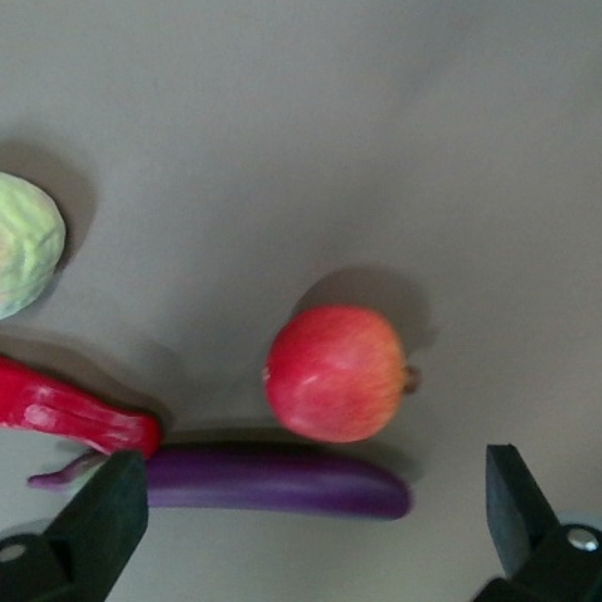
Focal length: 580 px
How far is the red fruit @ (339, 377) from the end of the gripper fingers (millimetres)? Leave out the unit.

140

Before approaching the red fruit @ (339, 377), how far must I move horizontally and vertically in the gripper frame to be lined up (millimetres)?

4 to the right; 25 down

